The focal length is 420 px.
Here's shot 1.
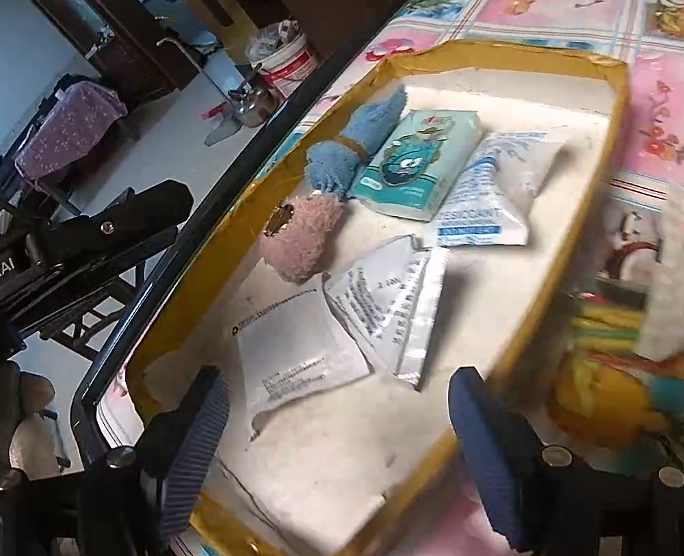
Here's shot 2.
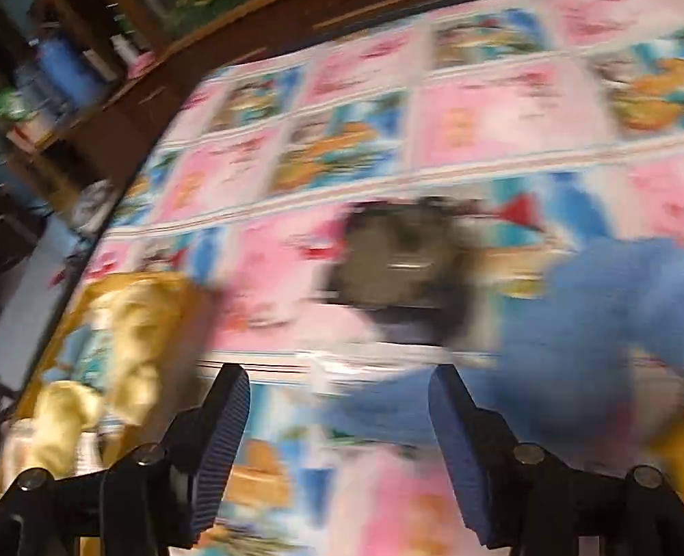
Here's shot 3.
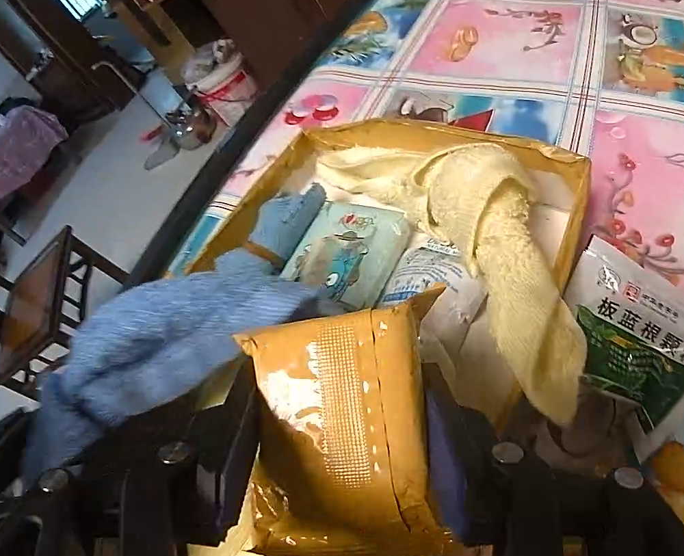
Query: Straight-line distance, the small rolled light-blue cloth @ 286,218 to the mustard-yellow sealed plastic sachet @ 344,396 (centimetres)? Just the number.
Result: 14.3
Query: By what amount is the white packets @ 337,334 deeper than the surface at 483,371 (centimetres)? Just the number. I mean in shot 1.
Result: 3.8
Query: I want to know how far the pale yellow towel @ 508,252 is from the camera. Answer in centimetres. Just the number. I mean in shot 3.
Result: 13.6
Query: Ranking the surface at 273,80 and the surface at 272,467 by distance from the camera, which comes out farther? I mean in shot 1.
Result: surface at 273,80
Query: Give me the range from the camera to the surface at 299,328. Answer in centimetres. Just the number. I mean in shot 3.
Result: 11.3
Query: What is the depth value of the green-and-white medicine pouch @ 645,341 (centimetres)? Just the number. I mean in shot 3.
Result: 13.5
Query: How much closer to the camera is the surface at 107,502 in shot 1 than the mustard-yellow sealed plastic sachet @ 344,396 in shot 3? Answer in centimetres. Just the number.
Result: 4.3
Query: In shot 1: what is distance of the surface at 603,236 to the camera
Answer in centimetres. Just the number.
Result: 17.3
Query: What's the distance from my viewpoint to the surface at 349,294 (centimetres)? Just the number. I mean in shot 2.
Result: 19.3
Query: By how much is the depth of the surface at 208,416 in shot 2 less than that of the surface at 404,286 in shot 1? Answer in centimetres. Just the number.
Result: 8.7
